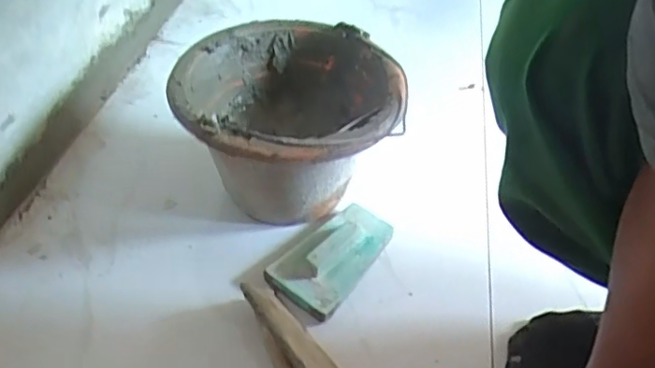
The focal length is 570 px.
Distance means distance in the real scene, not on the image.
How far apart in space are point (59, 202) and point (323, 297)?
1.135 ft

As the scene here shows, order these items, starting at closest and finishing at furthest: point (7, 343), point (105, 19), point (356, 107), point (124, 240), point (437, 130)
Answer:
1. point (7, 343)
2. point (124, 240)
3. point (356, 107)
4. point (105, 19)
5. point (437, 130)

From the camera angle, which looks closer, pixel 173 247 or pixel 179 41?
pixel 173 247

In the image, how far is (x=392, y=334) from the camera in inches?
23.28

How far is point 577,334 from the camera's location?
585mm

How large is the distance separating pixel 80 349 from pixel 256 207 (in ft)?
0.775

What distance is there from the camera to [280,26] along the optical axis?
2.385 feet

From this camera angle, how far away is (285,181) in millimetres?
614

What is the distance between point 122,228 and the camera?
2.139 ft

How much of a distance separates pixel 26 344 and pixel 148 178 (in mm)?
261

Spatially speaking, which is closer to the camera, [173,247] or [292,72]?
[173,247]

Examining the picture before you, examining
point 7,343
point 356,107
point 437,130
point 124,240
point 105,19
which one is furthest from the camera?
point 437,130

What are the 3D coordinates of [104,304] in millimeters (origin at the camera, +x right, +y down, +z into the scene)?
(-238, 129, 598)

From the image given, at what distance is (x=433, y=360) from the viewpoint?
1.897 ft

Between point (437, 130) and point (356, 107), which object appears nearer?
point (356, 107)

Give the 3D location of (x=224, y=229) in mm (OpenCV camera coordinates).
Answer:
(-123, 54, 672)

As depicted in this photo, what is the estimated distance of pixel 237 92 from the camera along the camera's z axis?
2.340ft

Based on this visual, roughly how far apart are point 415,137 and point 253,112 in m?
0.317

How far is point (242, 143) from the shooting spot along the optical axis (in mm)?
533

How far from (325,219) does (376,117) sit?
0.166 m

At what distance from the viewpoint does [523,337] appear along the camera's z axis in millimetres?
596

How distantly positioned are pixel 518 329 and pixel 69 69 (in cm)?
64.5

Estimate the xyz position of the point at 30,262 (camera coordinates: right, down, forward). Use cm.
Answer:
(-32.9, 8.7, 61.9)
